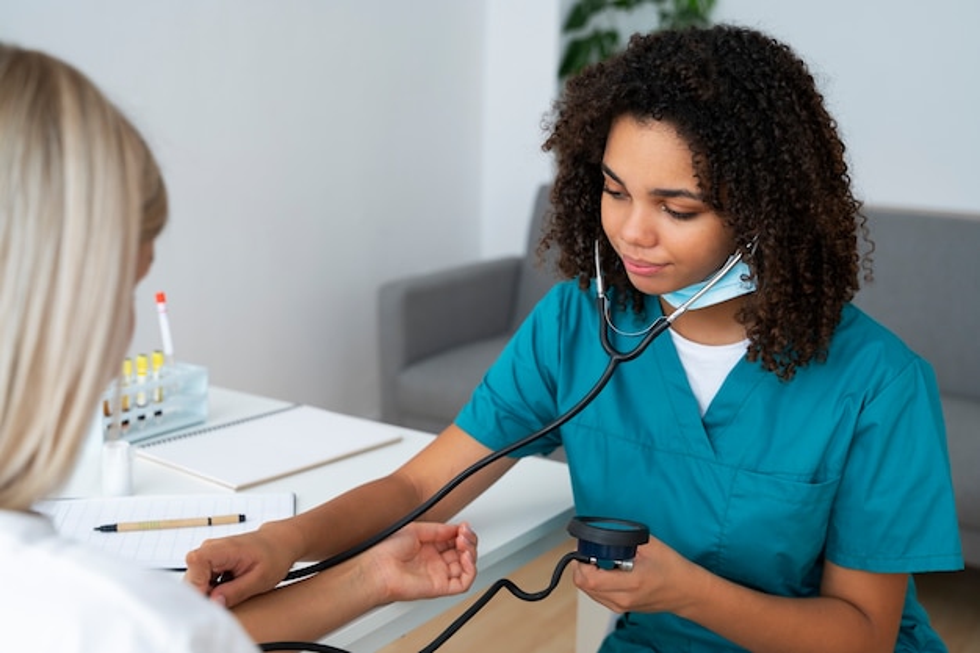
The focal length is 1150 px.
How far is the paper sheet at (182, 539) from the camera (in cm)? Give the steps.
Opposite edges: (37, 510), (295, 503)
Physical size parallel to the image plane ≈ 26.3 cm
Size in the image = sqrt((295 - 37)^2 + (510 - 503)^2) = 258 px
Depth = focal length * physical size / size in the image = 1150 * 26.3 / 258 = 117.2 cm
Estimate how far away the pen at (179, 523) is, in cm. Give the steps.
Opposite edges: (93, 529), (246, 518)
Physical size parallel to the image plane ≈ 15.1 cm
Size in the image = sqrt((246 - 93)^2 + (529 - 518)^2) = 153 px
Depth = focal length * physical size / size in the image = 1150 * 15.1 / 153 = 113.5 cm
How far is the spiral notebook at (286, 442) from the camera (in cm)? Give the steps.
Opposite edges: (138, 452), (401, 434)
Physical size parallel to the image plane ≈ 32.5 cm
Size in the image = sqrt((401 - 138)^2 + (452 - 434)^2) = 264 px
Depth = focal length * physical size / size in the image = 1150 * 32.5 / 264 = 141.6 cm
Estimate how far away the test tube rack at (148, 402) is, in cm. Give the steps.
Opposite edges: (101, 403), (208, 403)
Physical size parallel to the image plane ≈ 13.9 cm
Size in the image = 208 - 101 = 107 px
Depth = focal length * physical size / size in the image = 1150 * 13.9 / 107 = 149.4 cm
